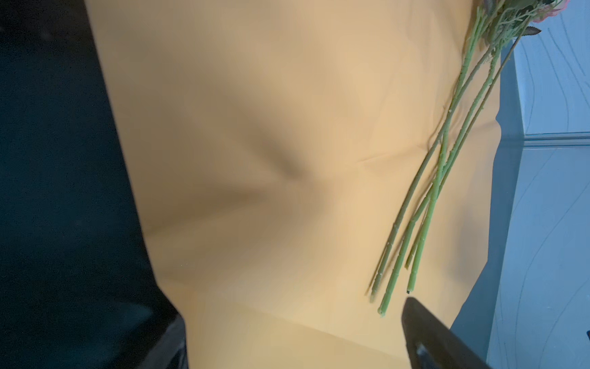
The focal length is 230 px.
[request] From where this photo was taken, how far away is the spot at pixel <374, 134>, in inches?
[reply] 6.4
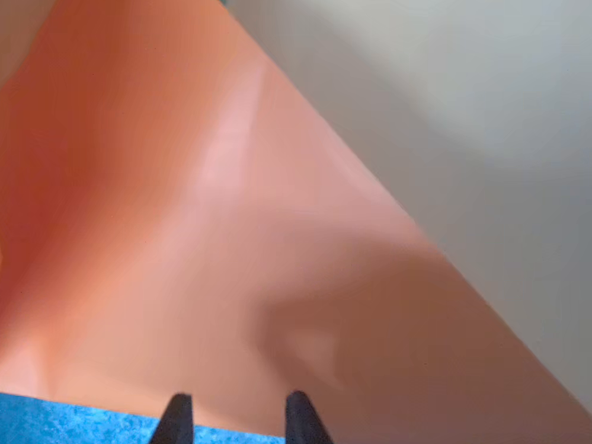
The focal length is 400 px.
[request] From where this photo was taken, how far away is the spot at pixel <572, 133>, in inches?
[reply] 6.3
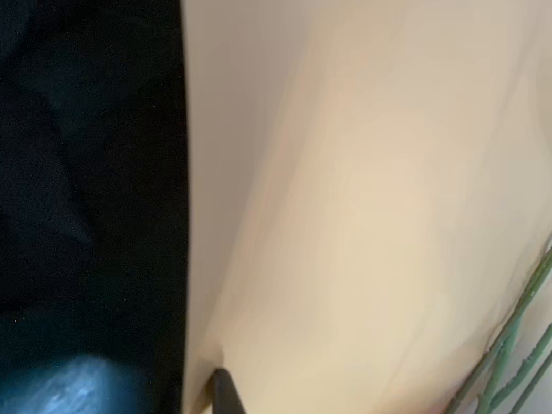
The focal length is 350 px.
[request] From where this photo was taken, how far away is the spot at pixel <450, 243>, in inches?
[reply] 6.1
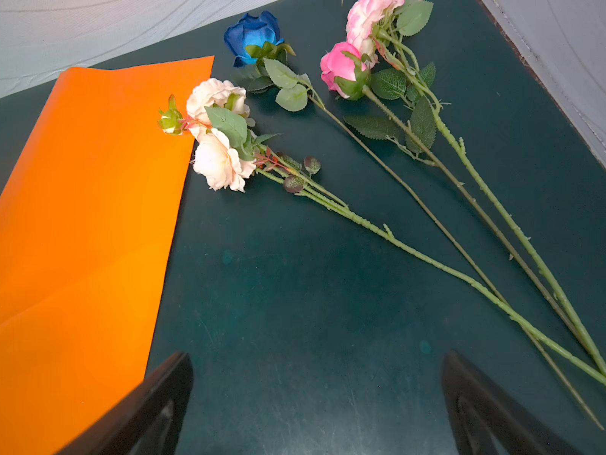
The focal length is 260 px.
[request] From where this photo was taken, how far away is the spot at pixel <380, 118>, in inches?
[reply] 11.8
